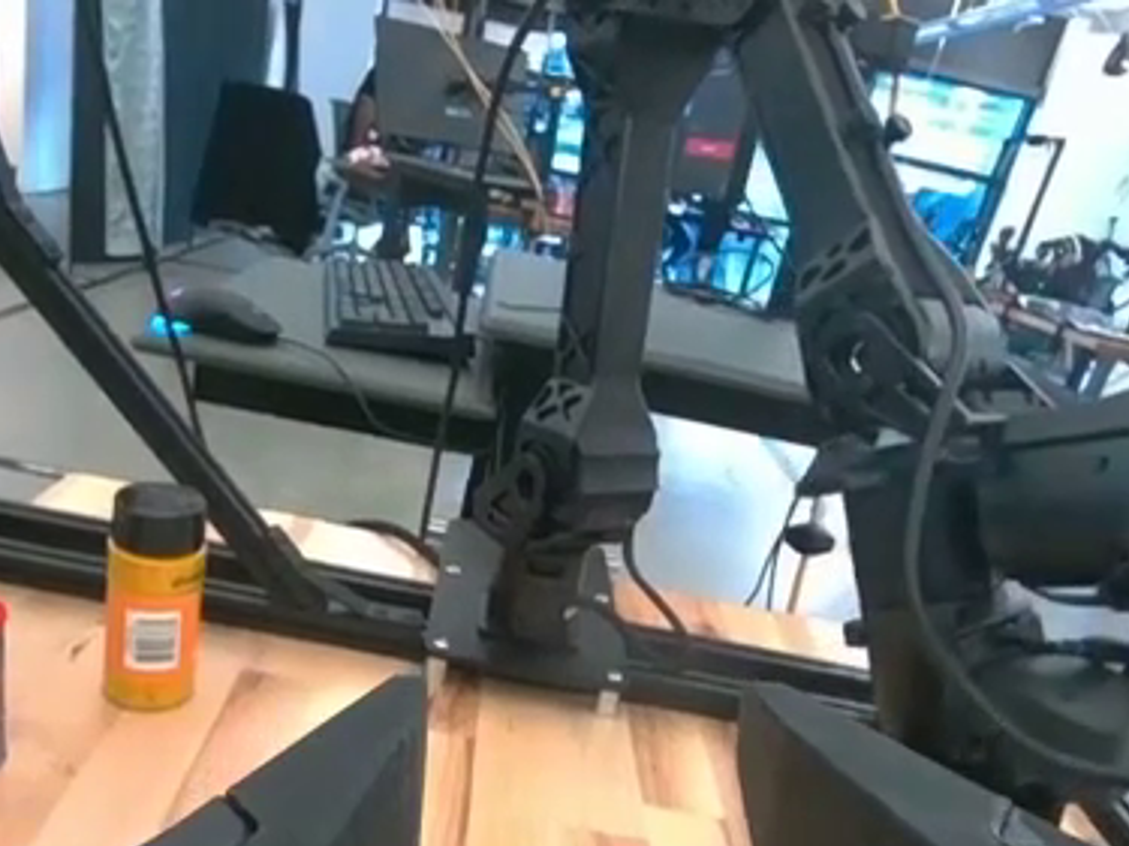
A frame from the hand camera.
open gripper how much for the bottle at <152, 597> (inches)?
About 1.7 in, judging by the image.

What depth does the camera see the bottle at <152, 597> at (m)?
Approximately 0.482 m.

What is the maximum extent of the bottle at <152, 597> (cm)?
I'd say 11.7 cm.

